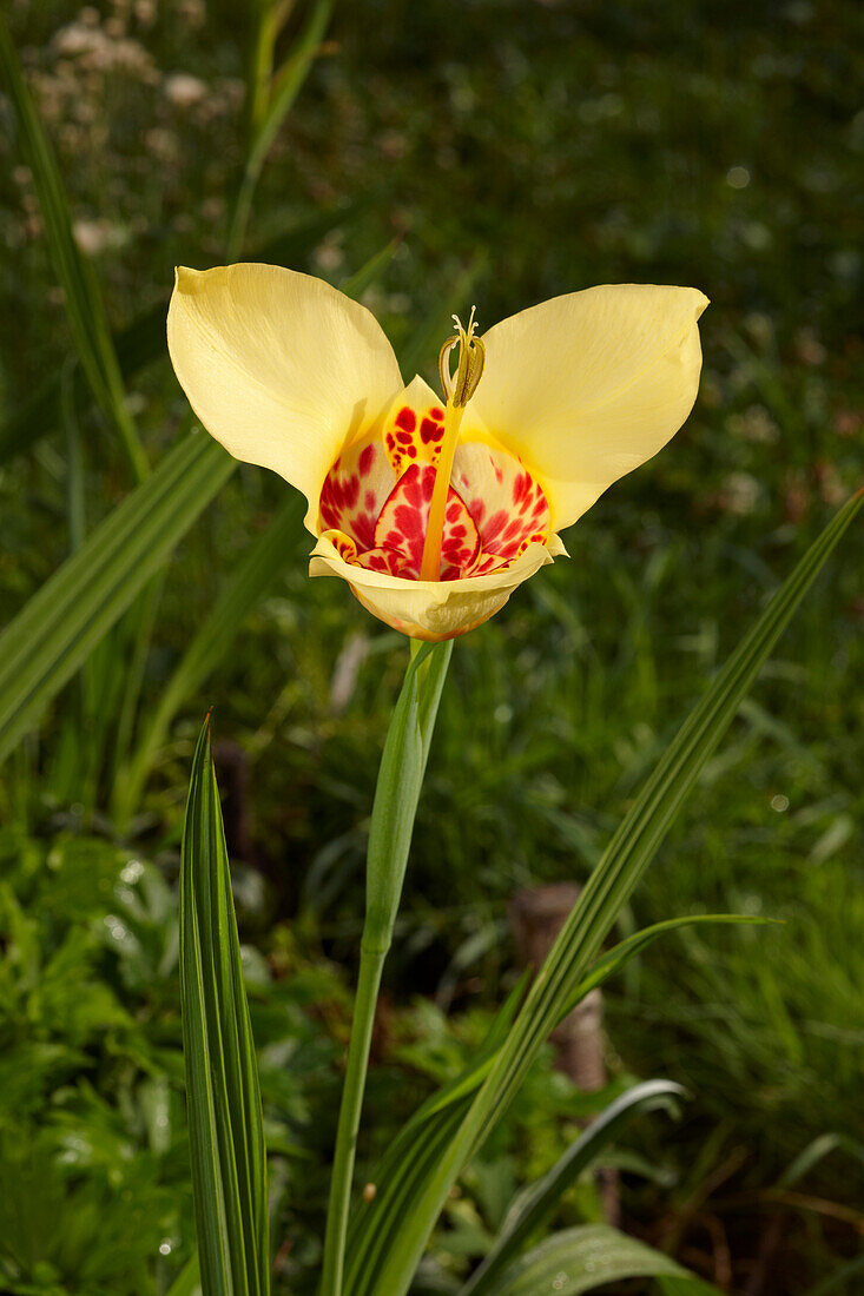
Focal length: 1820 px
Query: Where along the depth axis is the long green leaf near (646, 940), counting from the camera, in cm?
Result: roughly 43.2 centimeters
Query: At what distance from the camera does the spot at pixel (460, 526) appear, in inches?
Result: roughly 16.8 inches
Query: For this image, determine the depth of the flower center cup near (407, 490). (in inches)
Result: roughly 16.7 inches
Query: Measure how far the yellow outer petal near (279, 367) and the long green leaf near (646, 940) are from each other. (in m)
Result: roughly 0.161 meters
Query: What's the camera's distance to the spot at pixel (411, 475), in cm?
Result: roughly 42.3 centimeters
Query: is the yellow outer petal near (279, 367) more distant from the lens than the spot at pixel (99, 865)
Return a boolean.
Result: false
